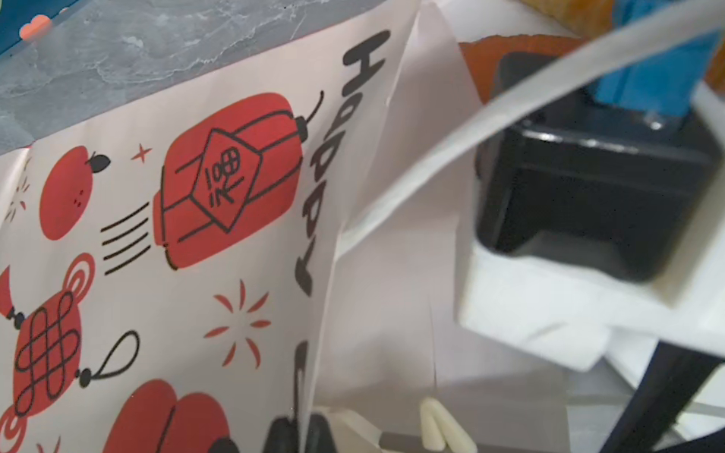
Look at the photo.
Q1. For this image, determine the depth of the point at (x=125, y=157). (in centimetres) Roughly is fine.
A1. ~19 centimetres

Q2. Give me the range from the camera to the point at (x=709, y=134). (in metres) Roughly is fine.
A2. ~0.08 metres

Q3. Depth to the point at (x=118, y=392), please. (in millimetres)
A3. ~145 millimetres

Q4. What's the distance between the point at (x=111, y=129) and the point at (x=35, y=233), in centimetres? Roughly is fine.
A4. ~6 centimetres

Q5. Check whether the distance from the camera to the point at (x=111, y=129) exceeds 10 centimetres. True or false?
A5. true

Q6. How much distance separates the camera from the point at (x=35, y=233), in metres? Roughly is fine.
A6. ~0.21 metres

